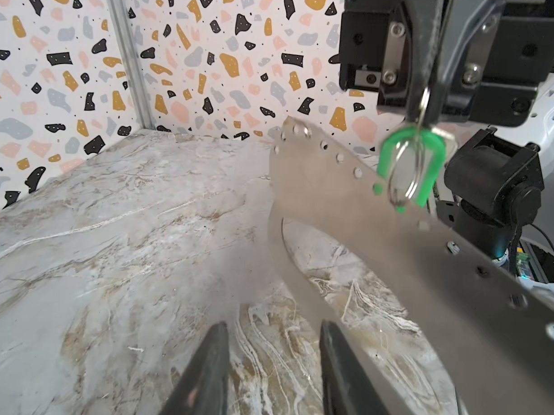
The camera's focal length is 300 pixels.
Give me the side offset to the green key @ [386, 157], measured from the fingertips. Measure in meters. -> right 0.039
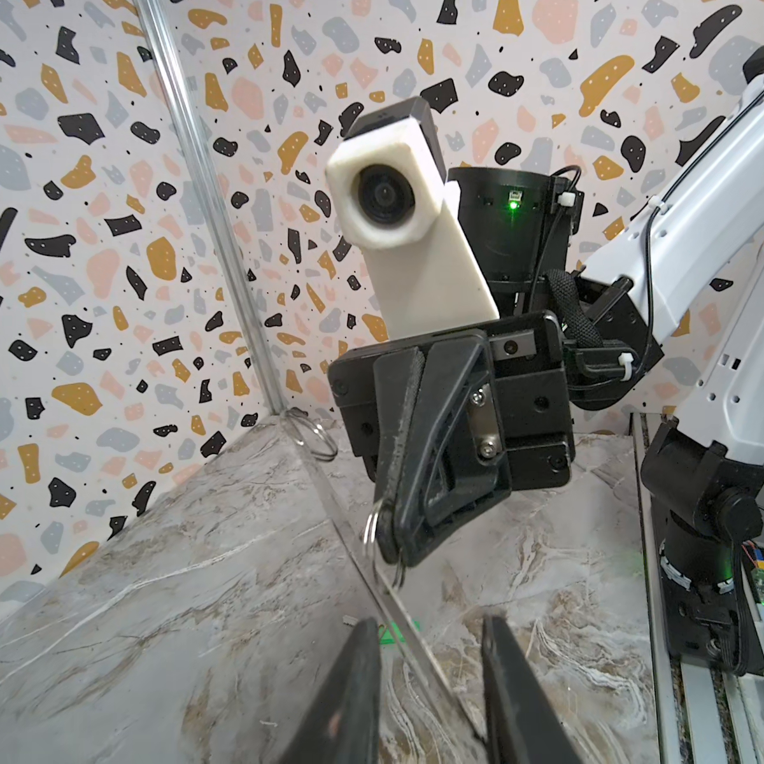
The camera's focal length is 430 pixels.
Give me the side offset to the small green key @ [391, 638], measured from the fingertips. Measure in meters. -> left 0.040
